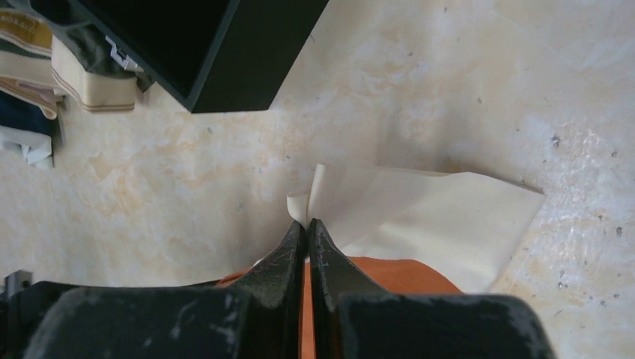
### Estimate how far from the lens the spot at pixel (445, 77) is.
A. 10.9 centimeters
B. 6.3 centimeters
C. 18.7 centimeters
C. 18.7 centimeters

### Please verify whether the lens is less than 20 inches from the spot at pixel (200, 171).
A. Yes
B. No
A. Yes

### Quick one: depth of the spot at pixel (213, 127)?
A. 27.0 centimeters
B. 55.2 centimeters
A. 27.0 centimeters

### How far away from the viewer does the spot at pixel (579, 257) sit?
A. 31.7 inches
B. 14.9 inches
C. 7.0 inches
C. 7.0 inches

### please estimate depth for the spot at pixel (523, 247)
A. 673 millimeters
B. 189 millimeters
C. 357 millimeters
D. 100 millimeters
B. 189 millimeters

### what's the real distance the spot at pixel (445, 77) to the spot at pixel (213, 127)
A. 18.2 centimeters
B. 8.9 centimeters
A. 18.2 centimeters

